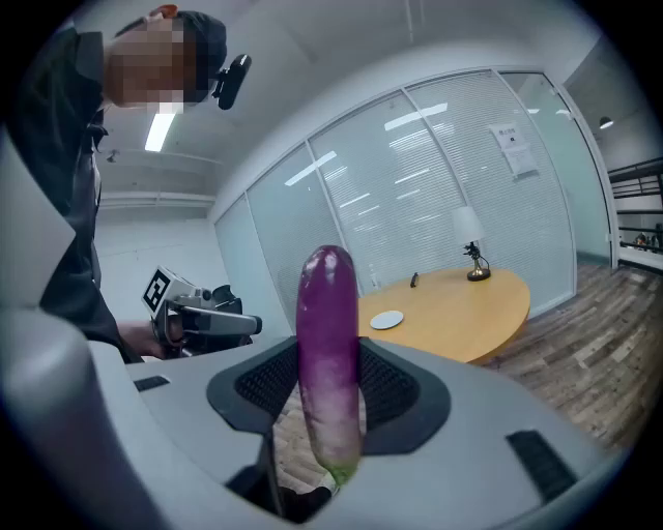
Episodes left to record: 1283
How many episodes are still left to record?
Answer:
There are 1283 episodes left to record.
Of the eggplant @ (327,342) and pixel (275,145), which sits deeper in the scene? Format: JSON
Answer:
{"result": "pixel (275,145)"}
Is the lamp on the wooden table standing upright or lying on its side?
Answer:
The lamp is standing upright.
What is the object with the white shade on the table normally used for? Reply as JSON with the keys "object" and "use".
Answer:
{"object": "table lamp", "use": "giving light"}
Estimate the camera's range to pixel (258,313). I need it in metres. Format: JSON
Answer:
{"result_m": 2.346}
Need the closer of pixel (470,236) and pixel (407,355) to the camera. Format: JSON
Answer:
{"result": "pixel (407,355)"}
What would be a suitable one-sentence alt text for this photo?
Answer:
A fisheye view of an office shows a purple vegetable held up close to the camera, with a person at the left and a rounded wooden table behind.
